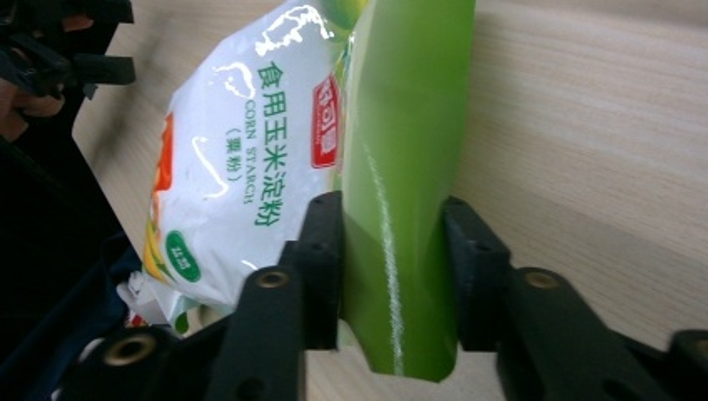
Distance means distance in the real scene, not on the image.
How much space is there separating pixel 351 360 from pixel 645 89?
14.5 centimetres

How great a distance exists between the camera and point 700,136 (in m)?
0.10

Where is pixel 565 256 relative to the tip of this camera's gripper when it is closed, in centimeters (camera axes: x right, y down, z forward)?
(6.0, 1.2, 0.5)

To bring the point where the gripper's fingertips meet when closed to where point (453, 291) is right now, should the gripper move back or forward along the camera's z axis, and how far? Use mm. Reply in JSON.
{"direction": "back", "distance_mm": 31}

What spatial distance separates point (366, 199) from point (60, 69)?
0.32 meters

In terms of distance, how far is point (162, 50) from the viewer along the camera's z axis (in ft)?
1.19

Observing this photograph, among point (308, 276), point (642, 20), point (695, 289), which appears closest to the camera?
point (308, 276)

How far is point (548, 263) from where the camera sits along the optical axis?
0.391 ft

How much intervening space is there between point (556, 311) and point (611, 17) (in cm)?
11.9

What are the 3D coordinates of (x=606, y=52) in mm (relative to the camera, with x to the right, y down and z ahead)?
(88, -51, 124)

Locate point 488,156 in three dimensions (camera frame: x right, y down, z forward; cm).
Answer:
(5.2, -1.7, 14.0)

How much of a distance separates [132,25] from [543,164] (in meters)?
0.50

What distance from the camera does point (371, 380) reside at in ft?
0.48

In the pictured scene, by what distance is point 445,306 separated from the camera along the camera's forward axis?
0.259 ft

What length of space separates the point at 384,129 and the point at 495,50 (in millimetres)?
92

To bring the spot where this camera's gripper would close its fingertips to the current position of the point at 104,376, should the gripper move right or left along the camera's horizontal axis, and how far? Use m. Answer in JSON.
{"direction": "left", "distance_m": 0.044}

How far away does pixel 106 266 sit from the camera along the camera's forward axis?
317 mm

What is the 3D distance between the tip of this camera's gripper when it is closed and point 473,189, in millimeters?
48

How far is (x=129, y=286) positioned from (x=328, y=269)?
1.021ft

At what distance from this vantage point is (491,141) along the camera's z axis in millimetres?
141

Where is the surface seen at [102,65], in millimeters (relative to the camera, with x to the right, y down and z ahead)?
(-204, -109, 293)

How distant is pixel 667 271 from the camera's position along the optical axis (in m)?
0.10

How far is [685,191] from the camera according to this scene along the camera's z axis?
103 mm

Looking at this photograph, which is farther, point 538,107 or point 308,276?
point 538,107

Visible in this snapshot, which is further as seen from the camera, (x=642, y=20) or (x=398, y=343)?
(x=642, y=20)

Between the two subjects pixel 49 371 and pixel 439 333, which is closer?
pixel 439 333

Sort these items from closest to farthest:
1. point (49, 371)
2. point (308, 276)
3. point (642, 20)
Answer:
point (308, 276), point (642, 20), point (49, 371)
